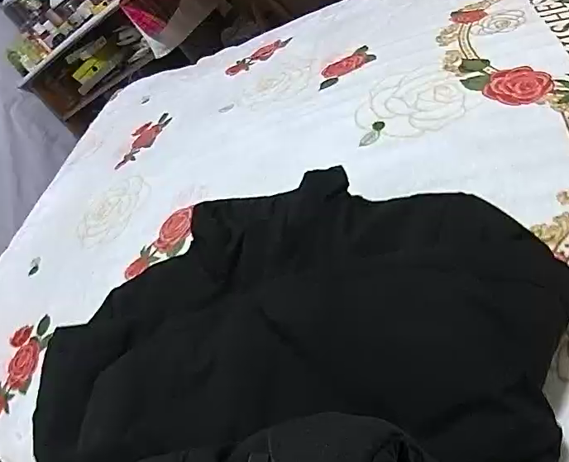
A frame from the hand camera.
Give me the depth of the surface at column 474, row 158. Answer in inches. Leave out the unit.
21.0
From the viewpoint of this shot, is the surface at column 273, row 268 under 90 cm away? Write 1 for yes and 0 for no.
1
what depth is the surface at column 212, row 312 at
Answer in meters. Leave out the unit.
0.444
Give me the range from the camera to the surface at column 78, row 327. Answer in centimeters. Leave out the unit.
57.1
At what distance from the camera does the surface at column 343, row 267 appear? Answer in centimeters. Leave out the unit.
38.3
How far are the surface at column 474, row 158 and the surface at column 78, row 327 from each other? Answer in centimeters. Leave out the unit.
49.9
